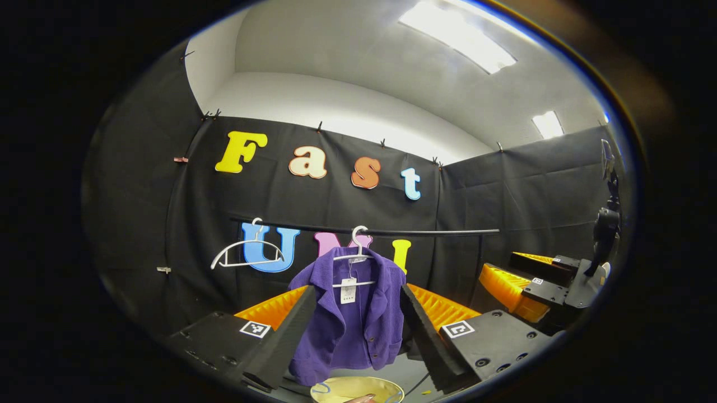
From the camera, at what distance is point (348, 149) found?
115.3 centimetres

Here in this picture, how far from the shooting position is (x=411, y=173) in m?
1.246

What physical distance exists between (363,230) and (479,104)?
2.513 metres

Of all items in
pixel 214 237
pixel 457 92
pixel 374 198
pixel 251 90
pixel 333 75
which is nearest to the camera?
pixel 214 237

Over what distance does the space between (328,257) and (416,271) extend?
91.0cm

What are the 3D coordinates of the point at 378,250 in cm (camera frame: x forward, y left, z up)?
(104.8, -13.0, -31.7)

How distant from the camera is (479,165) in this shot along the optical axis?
1084 mm

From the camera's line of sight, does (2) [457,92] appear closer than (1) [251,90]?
No

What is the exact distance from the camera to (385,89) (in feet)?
6.539

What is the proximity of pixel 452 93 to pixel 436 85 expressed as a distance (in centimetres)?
24.9

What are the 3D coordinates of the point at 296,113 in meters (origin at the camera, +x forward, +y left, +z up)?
(1.463, 0.598, 1.009)

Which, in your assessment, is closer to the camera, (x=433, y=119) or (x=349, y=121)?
(x=349, y=121)

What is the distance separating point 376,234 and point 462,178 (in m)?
0.965

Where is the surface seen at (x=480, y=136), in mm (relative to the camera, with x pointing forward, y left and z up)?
(2158, -1944, 1218)

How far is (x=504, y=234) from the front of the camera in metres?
0.800

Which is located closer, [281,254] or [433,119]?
[281,254]

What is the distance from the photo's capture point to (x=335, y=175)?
107.1 centimetres

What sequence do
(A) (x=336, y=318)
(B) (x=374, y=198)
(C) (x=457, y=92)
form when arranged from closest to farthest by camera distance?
(A) (x=336, y=318), (B) (x=374, y=198), (C) (x=457, y=92)

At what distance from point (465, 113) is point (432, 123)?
1.872 feet

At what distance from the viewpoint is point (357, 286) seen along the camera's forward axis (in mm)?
467

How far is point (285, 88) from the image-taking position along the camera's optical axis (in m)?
1.513

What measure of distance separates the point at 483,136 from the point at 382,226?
2514 millimetres

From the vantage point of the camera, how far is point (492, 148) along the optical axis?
7.373ft
